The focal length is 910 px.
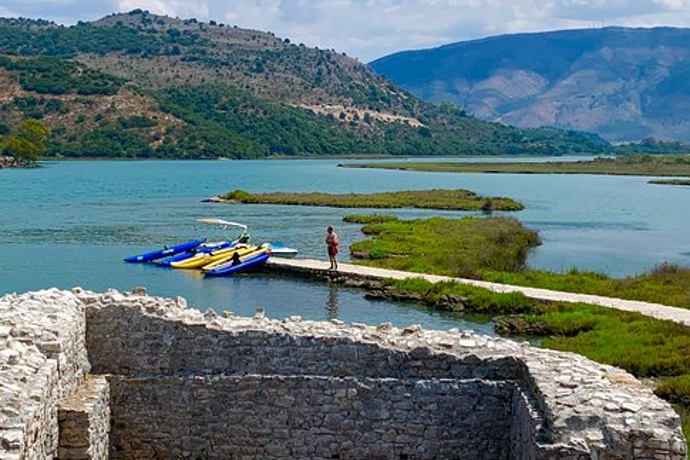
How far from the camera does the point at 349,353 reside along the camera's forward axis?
12.9 metres

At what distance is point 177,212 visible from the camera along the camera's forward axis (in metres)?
62.8

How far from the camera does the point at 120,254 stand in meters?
42.4

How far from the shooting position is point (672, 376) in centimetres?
1900

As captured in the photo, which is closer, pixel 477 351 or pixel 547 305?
pixel 477 351

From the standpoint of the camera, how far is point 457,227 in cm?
4999

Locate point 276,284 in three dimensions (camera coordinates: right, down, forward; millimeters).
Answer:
(-2633, 2082, 35089)

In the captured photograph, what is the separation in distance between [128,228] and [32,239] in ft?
23.3

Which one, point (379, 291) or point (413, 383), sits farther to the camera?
point (379, 291)

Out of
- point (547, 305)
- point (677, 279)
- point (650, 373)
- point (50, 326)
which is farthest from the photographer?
point (677, 279)

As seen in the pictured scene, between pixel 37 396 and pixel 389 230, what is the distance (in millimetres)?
39865

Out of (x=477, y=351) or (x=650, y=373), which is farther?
(x=650, y=373)

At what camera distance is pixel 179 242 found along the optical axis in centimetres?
4691

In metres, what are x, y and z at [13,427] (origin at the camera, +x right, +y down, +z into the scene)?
(-3.23, 1.93, 8.86)

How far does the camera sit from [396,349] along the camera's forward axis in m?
12.8

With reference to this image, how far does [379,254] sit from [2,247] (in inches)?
725

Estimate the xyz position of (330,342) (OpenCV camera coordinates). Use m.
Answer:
(-0.20, 1.60, 13.01)

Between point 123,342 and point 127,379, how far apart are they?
39.1 inches

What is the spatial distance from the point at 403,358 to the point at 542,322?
13.0 meters

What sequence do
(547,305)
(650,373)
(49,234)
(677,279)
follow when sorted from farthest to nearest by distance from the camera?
(49,234), (677,279), (547,305), (650,373)

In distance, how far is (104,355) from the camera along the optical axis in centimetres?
1350

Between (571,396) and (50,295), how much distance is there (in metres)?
7.65

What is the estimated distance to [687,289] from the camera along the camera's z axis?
97.5ft
